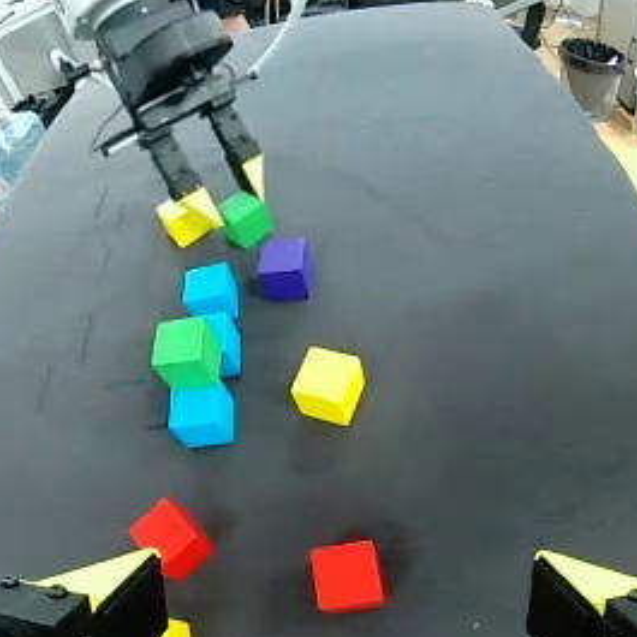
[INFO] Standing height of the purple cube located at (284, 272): 0.03 m
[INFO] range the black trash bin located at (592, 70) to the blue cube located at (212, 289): 1.85 m
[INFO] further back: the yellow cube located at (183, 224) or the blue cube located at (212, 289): the yellow cube
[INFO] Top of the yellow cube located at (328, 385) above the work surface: 0.03 m
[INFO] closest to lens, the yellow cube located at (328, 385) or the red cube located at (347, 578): the red cube
